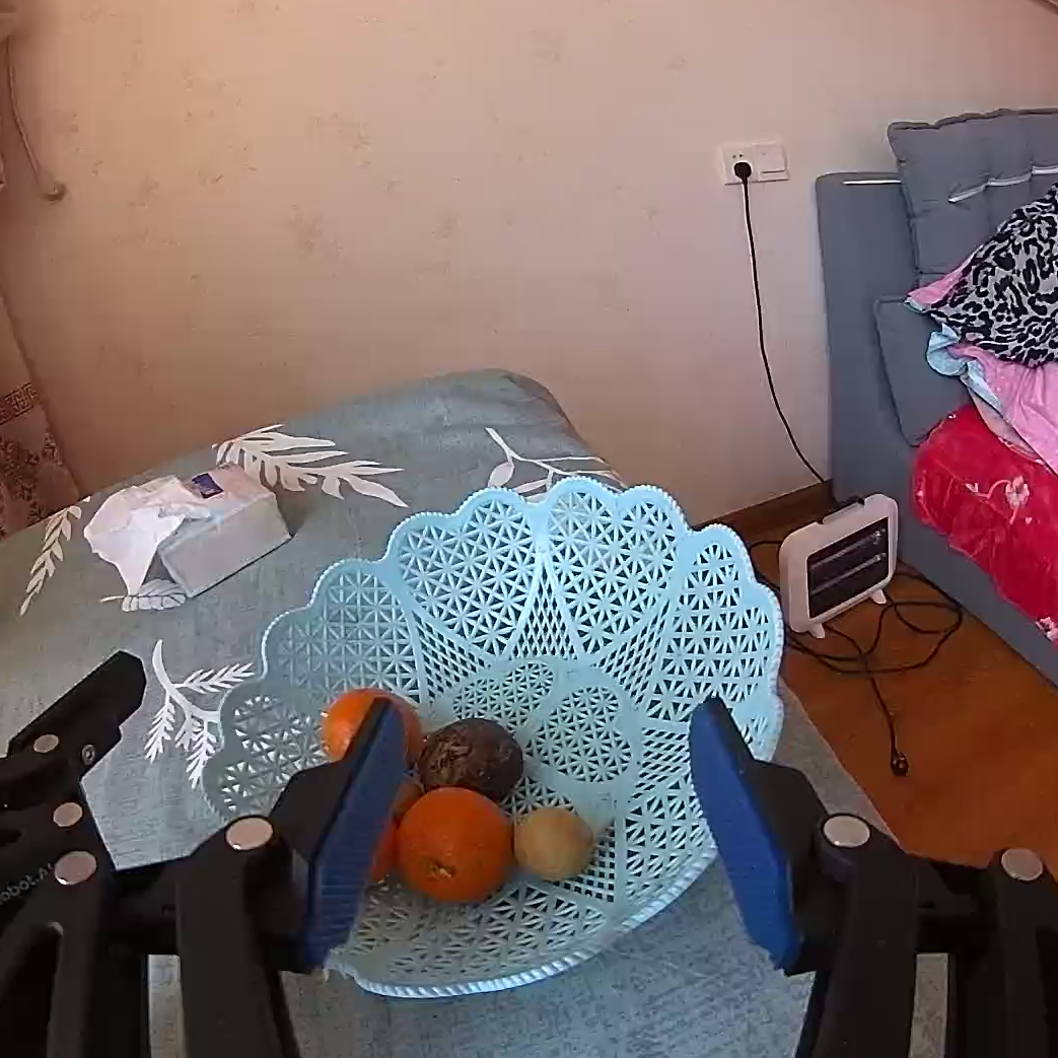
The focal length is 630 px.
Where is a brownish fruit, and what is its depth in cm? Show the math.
Pixel: (467, 754)
Opposite edges: (424, 748), (522, 766)
Apparent size = sqrt((522 - 424)^2 + (766 - 748)^2) = 100 px
Physical size ≈ 3.7 cm
Distance = focal length * physical size / apparent size = 630 * 3.7 / 100 = 23.3 cm
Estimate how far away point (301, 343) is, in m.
1.073
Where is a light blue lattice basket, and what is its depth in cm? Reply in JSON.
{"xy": [579, 617], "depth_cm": 27.5}
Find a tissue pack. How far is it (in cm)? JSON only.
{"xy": [241, 530], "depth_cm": 41.1}
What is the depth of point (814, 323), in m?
1.332
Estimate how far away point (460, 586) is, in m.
0.296
